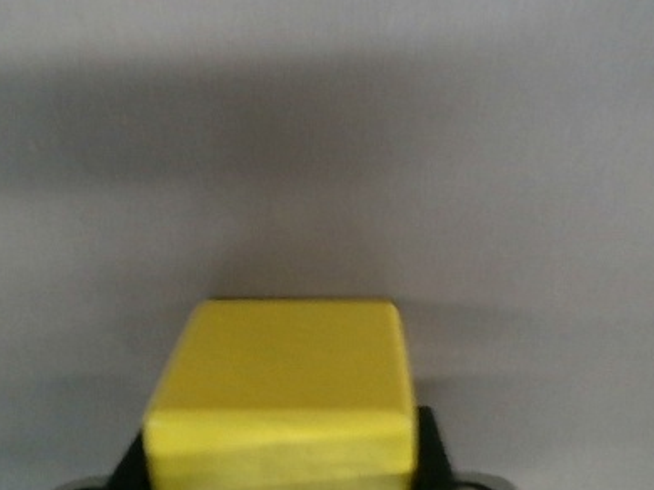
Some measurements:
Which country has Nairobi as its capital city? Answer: Kenya
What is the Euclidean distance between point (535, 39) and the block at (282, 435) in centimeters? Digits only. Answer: 10.1
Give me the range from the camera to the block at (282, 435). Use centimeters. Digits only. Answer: 12.1
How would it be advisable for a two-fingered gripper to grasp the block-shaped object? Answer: Squeeze two opposite sides evenly
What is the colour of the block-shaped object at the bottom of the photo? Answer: Yellow
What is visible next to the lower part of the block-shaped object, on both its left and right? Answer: Black parts
